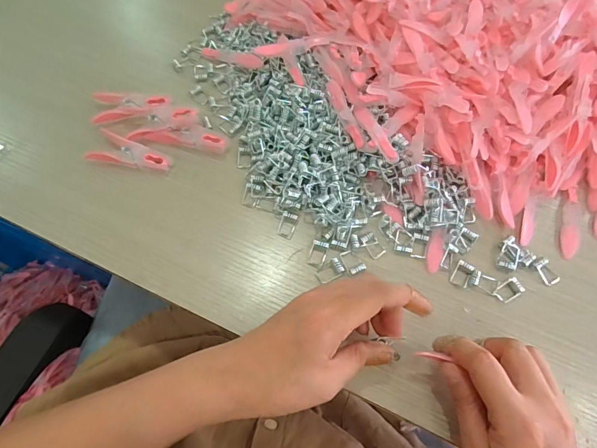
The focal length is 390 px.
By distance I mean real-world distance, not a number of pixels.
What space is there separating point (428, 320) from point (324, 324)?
117mm

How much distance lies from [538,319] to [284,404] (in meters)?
0.216

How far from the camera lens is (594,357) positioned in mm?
296

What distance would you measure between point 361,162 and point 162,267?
0.660 feet

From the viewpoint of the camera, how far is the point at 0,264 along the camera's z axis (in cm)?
84.7

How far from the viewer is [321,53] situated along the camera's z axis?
1.311ft

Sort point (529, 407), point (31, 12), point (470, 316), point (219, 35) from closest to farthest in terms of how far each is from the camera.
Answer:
point (529, 407), point (470, 316), point (219, 35), point (31, 12)

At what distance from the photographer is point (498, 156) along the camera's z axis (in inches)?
13.95

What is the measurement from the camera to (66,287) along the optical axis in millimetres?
835

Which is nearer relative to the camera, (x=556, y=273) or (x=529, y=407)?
(x=529, y=407)

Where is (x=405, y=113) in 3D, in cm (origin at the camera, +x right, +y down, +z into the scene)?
(10.1, -10.4, 36.4)

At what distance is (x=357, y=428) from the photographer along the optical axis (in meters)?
0.383

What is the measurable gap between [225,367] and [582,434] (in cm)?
25.3

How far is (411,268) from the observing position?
328 mm

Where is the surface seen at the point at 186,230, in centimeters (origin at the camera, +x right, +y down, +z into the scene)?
(-10.0, 0.6, 34.8)

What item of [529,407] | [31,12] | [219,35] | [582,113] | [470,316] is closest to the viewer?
[529,407]

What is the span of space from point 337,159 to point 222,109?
0.459ft

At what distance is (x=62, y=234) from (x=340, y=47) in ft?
1.051

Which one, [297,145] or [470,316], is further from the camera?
[297,145]

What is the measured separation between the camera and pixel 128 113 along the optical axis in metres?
0.398

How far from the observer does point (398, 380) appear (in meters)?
0.290

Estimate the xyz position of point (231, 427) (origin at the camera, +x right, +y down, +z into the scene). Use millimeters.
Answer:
(-58, 176, 335)

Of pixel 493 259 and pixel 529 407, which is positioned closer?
pixel 529 407
